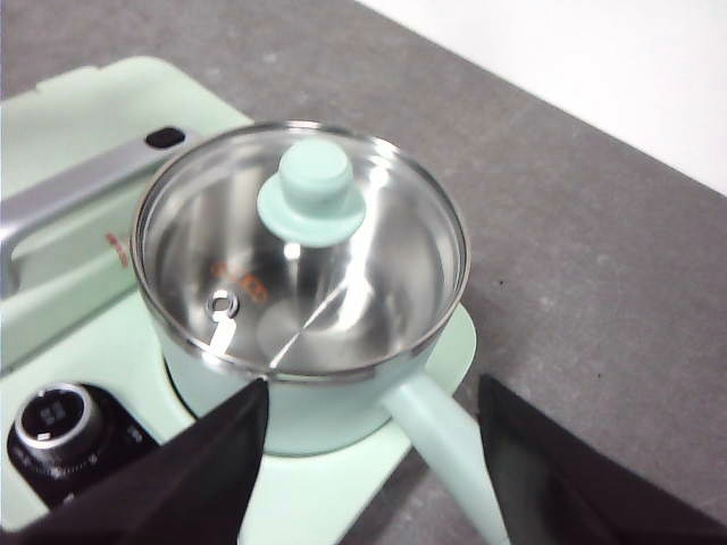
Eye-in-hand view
Question: Figure out whether the lid at (x=309, y=193) or the spot at (x=141, y=366) is nearer the camera.
Answer: The lid at (x=309, y=193) is closest.

Question: Give me the direct distance from the spot at (x=141, y=366) to the lid at (x=309, y=193).
Answer: Approximately 152 mm.

Question: Distance of the spot at (x=61, y=445) from the lens?
Answer: Close to 236 mm.

Question: The spot at (x=379, y=459) and the spot at (x=440, y=57): which one is nearer to the camera?
Answer: The spot at (x=379, y=459) sits closer.

Question: Check which of the spot at (x=233, y=240) and the spot at (x=457, y=143) is farther from the camera.
Answer: The spot at (x=457, y=143), by depth.

Question: From the camera, how far is the spot at (x=486, y=150)?
Answer: Roughly 556 mm from the viewpoint.

